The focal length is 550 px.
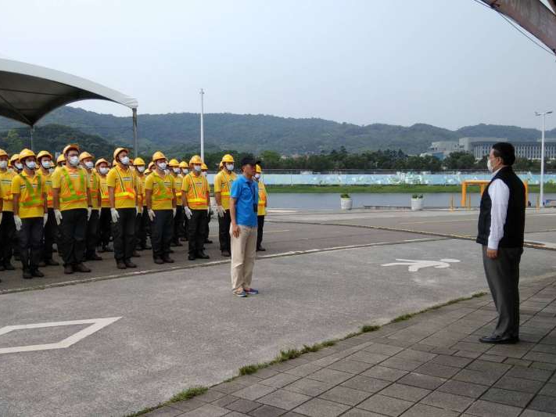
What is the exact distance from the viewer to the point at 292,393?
429cm

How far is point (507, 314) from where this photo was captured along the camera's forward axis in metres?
5.66

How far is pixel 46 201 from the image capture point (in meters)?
10.6

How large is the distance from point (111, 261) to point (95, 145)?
30.5ft

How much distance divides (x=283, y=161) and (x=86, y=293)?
2574 inches

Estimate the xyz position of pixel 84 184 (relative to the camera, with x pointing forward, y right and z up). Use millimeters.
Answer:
(10202, -3615, 452)

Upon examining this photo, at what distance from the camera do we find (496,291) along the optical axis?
5.79 m

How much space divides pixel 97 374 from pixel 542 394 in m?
3.62

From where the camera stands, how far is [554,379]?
4.59 metres

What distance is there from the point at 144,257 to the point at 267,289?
4.59 metres

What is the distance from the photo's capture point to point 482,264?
1148 cm

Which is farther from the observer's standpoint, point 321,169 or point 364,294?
point 321,169

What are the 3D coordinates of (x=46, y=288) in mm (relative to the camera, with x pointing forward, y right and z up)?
(8406, -3558, -1226)

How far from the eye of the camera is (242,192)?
8.10 m

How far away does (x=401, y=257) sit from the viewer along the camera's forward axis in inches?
479

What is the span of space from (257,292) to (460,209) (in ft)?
114

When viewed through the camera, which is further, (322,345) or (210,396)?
(322,345)

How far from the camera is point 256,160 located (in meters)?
8.58

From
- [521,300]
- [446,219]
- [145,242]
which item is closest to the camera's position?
[521,300]

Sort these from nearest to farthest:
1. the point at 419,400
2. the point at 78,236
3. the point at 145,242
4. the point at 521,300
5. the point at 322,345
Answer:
the point at 419,400
the point at 322,345
the point at 521,300
the point at 78,236
the point at 145,242

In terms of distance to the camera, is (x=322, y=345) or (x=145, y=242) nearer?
(x=322, y=345)

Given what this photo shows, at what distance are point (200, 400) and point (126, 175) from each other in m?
7.22

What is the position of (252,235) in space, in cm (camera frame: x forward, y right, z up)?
(814, -38, -41)
